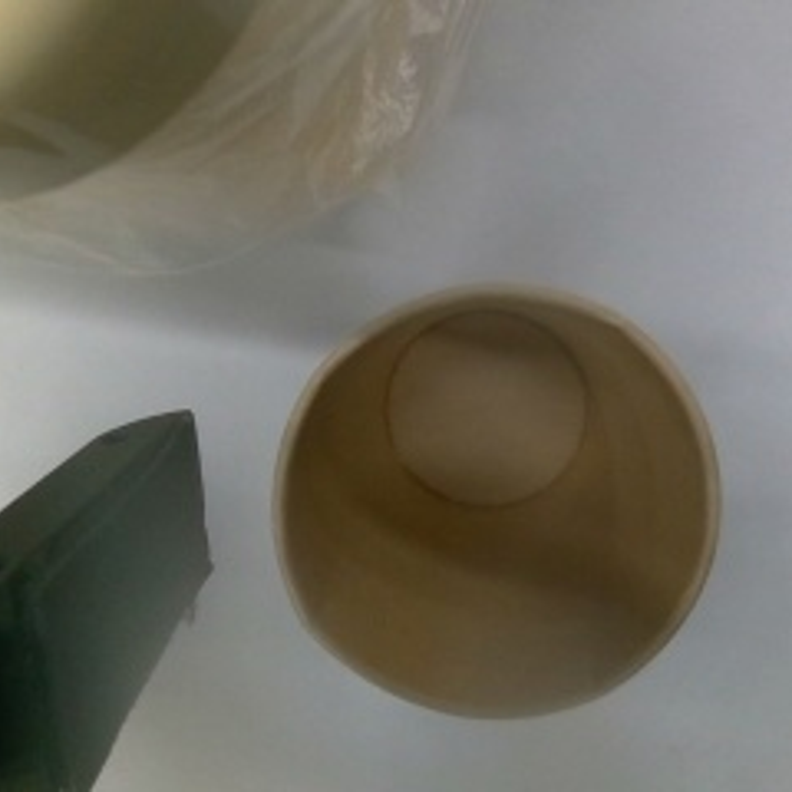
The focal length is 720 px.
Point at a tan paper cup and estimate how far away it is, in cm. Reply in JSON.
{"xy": [499, 493], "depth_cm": 19.4}
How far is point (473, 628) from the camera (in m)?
0.140
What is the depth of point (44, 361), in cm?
19.4
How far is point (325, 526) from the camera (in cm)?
13.8
